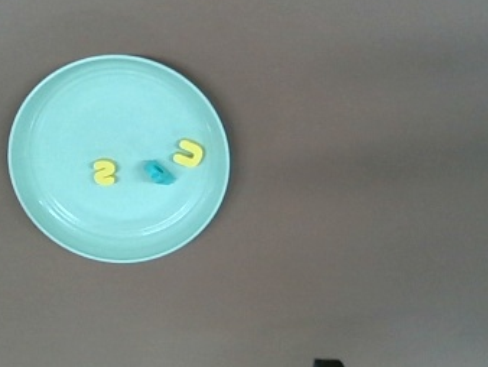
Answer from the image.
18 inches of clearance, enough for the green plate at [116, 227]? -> Yep.
